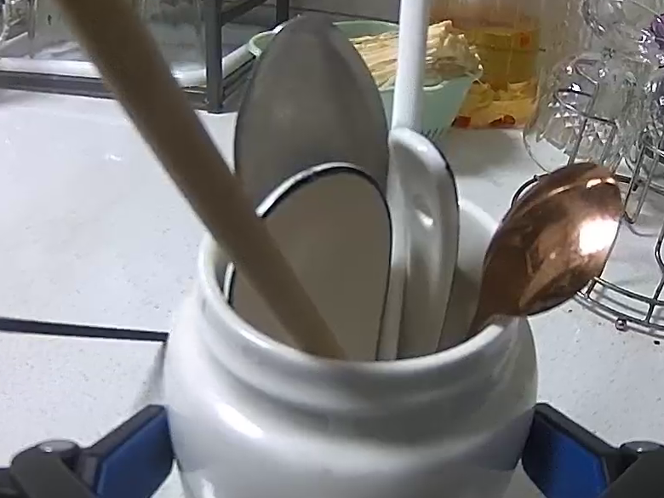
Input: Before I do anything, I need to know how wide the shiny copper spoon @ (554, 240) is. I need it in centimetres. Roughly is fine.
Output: 2
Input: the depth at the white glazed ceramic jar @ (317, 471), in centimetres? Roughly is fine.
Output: 9
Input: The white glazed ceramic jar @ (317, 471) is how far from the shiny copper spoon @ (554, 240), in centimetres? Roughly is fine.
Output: 5
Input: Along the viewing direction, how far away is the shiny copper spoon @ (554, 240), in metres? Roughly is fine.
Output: 0.10
